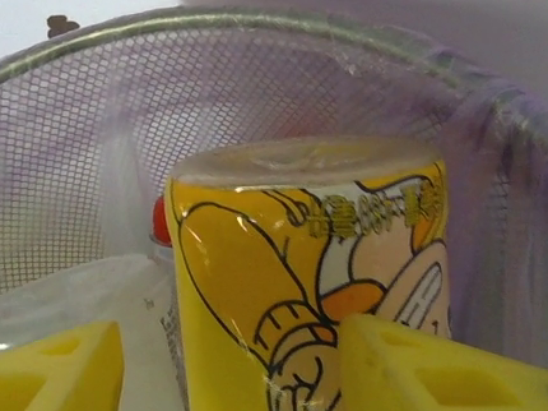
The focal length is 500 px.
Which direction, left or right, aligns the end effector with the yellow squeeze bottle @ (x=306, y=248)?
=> right
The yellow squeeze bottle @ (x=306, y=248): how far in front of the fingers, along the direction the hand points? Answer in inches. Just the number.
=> 0.2
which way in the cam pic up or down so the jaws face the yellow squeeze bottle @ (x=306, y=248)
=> up
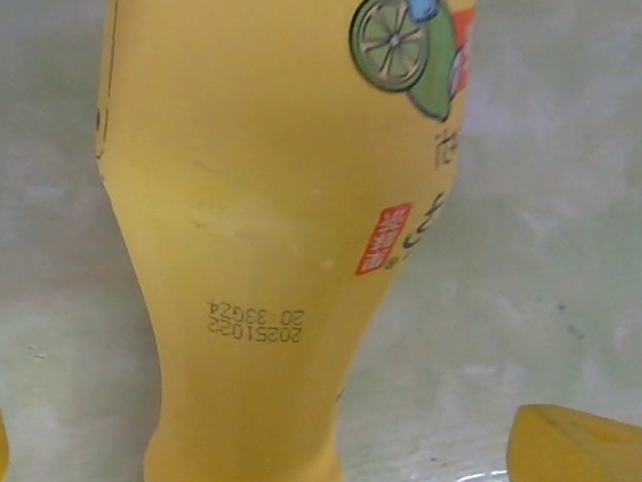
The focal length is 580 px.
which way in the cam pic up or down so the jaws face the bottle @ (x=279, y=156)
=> up
